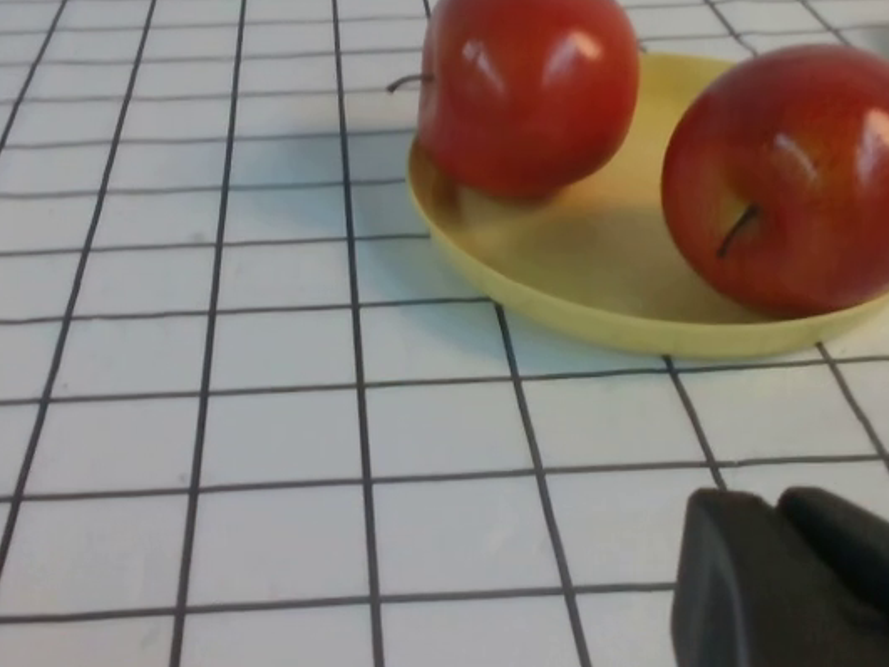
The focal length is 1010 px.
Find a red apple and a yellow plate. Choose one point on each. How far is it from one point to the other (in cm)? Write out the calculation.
Red apple: at (529, 77), depth: about 33.1 cm
Yellow plate: at (585, 262), depth: about 35.5 cm
Gap in the image plane: about 6.2 cm
Depth gap = 35.5 - 33.1 = 2.4 cm
Distance = sqrt(gap in the image plane^2 + depth gap^2) = sqrt(6.2^2 + 2.4^2) = 6.6 cm
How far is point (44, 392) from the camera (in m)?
0.313
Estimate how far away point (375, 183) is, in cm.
40.2
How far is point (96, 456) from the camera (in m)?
0.292
